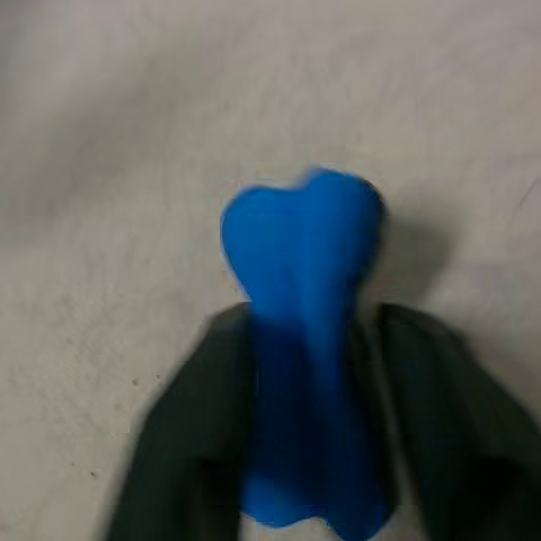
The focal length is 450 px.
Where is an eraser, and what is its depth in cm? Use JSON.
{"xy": [308, 339], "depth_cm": 8.8}
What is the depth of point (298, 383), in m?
0.087
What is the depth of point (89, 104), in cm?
16.4
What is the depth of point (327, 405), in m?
0.084
